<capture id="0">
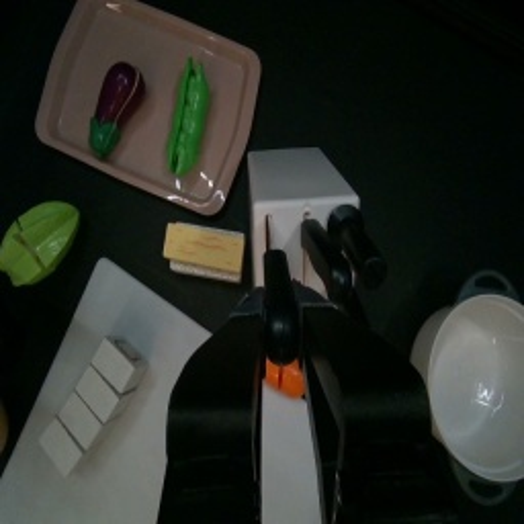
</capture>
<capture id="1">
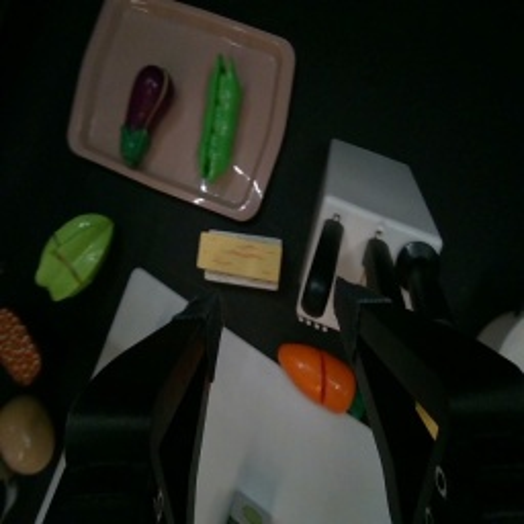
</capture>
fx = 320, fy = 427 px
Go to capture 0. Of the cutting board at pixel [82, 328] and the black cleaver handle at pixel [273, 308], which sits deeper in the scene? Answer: It would be the cutting board.
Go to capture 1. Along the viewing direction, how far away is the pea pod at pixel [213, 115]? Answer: 0.311 m from the camera.
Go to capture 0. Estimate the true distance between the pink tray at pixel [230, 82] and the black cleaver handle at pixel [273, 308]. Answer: Best guess: 0.294 m.
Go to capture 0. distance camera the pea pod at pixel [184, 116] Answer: That's 0.328 m.
